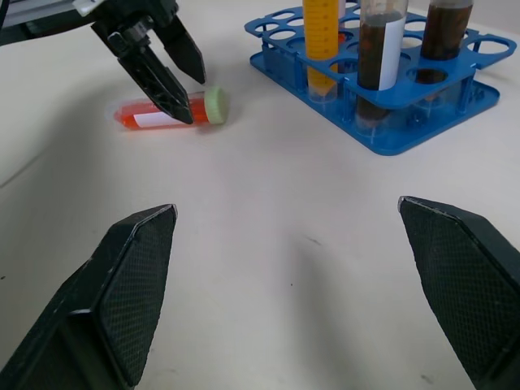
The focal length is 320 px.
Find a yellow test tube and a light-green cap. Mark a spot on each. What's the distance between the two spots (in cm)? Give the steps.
Yellow test tube: pixel (320, 12), depth ≈ 24.5 cm
Light-green cap: pixel (215, 101), depth ≈ 27.3 cm
Offset across the image ≈ 10.3 cm
Depth offset = 27.3 − 24.5 = 2.8 cm
Straight-line distance = √(offset across the image² + depth offset²) = √(10.3² + 2.8²) = 10.7 cm
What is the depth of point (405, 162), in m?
0.23
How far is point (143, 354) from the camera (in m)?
0.07
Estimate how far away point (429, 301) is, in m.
0.09
